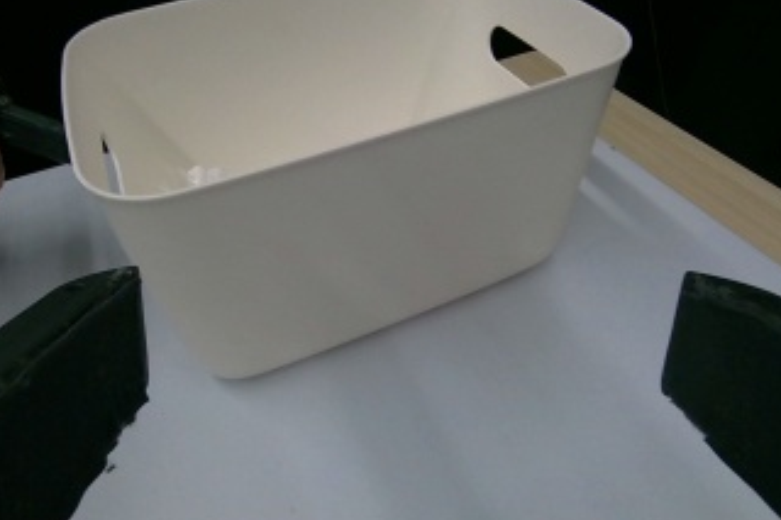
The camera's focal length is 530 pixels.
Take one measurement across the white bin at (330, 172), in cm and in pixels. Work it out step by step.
Actual span ~ 22.6 cm
Opposite edges: (106, 212), (606, 100)
Span in the image = sqrt((606 - 106)**2 + (212 - 100)**2) = 512 px
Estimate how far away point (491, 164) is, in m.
0.247
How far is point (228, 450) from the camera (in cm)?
27.5
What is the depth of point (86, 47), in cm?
28.9
